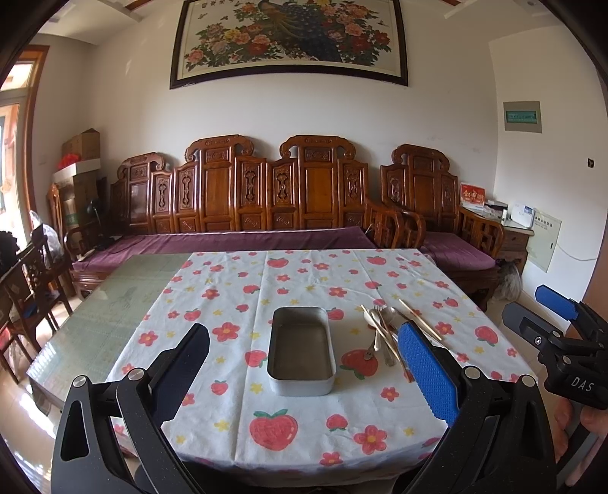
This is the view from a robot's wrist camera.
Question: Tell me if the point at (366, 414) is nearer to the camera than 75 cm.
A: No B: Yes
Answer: B

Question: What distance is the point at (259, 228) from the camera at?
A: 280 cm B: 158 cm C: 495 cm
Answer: B

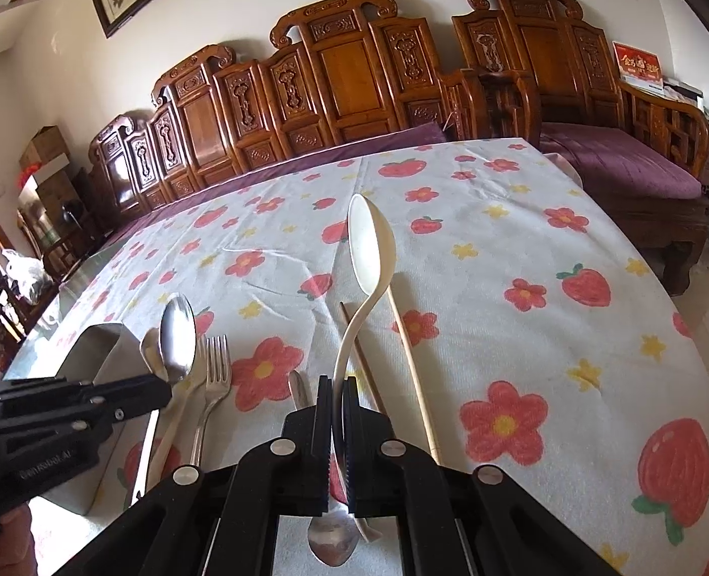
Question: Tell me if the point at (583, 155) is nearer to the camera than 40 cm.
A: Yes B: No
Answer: B

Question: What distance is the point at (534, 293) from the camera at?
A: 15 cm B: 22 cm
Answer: B

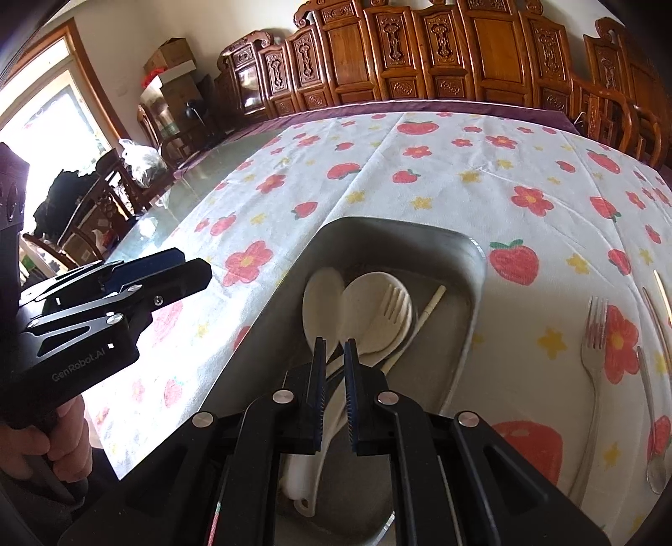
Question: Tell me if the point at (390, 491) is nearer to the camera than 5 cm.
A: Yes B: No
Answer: B

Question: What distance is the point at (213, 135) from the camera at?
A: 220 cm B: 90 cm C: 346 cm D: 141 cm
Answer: D

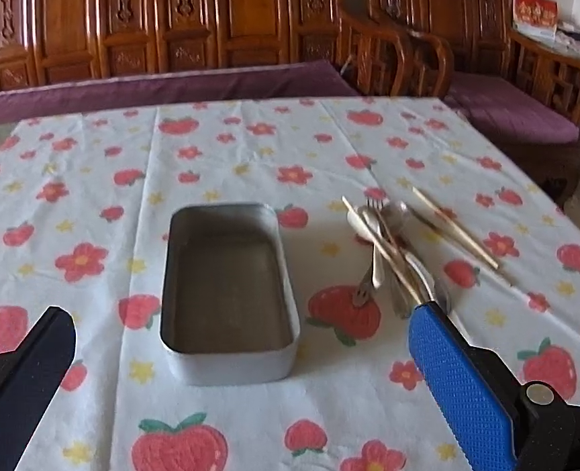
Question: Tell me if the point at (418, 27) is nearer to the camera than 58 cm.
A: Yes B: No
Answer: B

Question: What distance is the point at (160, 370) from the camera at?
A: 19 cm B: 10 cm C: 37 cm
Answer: C

